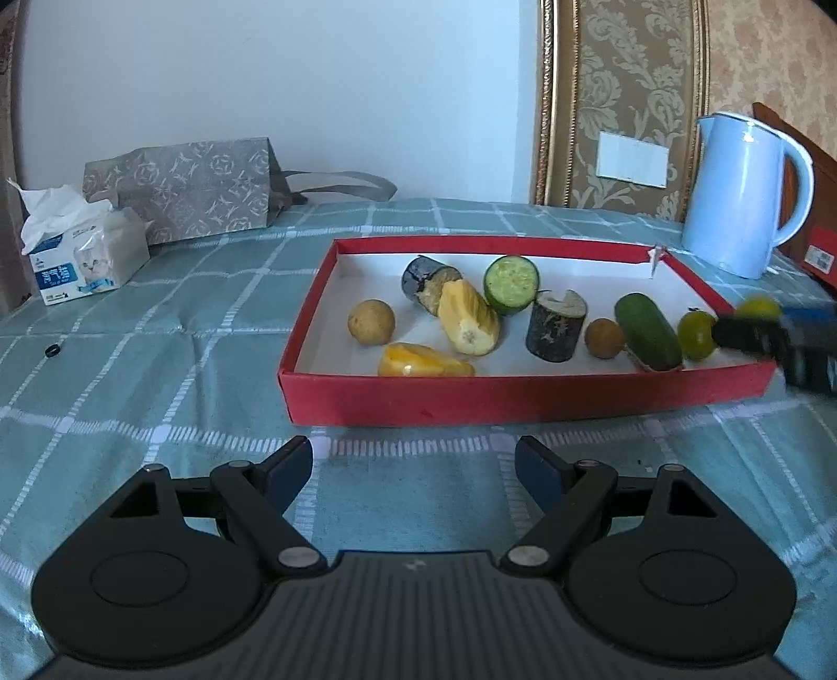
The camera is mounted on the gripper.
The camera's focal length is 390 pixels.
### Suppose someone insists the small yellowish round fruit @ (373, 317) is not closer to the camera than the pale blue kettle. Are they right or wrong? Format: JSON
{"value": "wrong"}

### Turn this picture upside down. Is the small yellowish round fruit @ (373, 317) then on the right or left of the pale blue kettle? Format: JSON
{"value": "right"}

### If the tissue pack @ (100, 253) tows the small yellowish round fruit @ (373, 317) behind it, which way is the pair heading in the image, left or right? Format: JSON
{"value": "left"}

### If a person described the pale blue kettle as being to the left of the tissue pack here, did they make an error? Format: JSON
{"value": "yes"}

